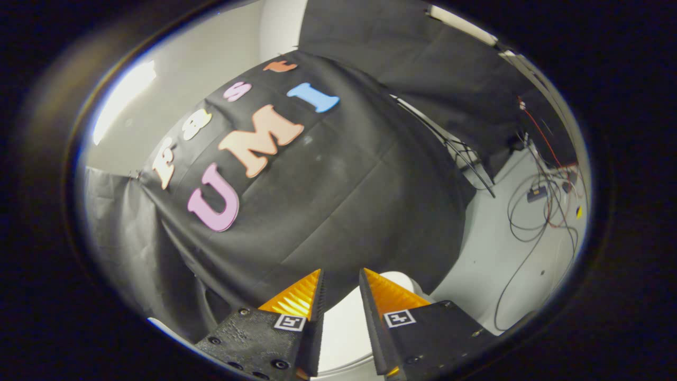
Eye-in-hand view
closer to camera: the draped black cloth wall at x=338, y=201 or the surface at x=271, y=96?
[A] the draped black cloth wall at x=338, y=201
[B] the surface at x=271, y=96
[A] the draped black cloth wall at x=338, y=201
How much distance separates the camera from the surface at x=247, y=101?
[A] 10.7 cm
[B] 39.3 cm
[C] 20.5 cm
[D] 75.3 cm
[D] 75.3 cm
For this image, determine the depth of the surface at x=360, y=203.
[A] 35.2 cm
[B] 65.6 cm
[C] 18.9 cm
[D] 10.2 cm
[B] 65.6 cm
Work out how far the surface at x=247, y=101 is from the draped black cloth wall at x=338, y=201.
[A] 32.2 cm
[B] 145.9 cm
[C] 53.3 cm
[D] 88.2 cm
[D] 88.2 cm
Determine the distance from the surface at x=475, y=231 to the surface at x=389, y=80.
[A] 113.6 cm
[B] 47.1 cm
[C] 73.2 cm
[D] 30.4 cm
[A] 113.6 cm
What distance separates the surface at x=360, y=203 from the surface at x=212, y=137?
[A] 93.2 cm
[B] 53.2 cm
[A] 93.2 cm
